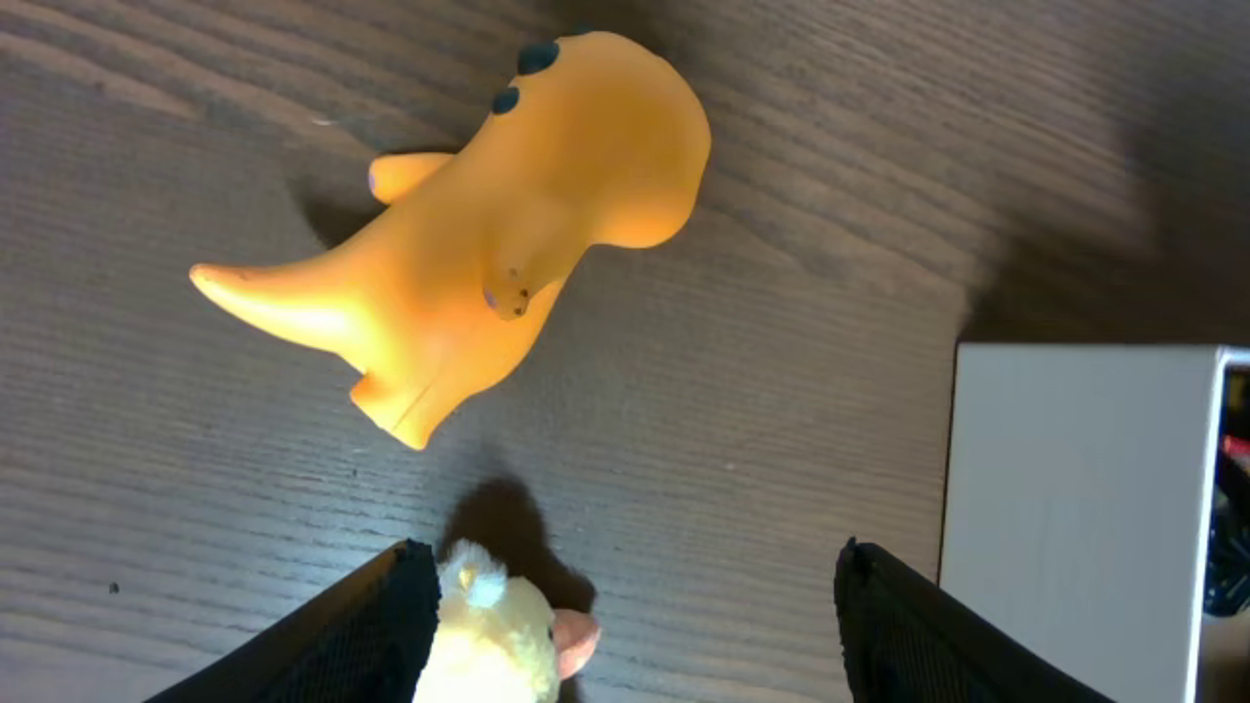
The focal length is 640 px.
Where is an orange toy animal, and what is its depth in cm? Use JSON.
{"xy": [506, 233], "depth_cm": 16.2}
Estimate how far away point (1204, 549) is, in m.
0.174
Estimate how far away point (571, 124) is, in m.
0.173
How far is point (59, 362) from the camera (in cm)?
19.9
